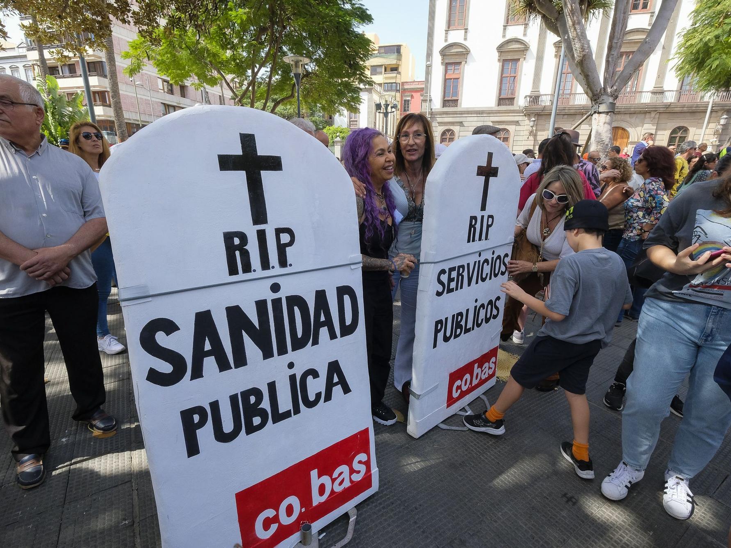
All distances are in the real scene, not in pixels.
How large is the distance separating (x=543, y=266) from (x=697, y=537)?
1.64 meters

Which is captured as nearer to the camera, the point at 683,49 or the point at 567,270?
the point at 567,270

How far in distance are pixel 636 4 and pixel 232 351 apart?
32.1 m

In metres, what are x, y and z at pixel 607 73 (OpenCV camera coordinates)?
(5.91, -4.90, 9.29)

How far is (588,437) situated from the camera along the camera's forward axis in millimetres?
2276

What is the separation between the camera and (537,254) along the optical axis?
2.97 m

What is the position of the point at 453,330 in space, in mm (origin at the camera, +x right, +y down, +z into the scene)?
(536, 344, 2308)

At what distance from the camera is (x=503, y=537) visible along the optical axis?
1.73 meters

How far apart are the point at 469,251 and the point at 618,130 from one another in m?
28.8

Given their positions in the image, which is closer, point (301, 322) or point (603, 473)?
point (301, 322)

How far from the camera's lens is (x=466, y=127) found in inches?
1082

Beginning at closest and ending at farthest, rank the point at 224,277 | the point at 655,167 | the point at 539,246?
the point at 224,277 → the point at 539,246 → the point at 655,167

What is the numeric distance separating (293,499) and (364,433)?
1.37 ft

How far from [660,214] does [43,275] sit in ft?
16.3

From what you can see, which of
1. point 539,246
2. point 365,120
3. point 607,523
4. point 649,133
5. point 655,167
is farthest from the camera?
point 365,120

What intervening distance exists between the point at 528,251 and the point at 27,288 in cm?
317

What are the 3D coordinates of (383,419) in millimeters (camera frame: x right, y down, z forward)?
(117, 952, 2485)

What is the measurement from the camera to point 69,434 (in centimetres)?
233

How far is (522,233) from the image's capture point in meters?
3.05

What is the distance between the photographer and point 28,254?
178 cm

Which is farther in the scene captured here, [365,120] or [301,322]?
[365,120]

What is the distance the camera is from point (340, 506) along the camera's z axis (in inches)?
68.7

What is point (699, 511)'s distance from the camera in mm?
1904
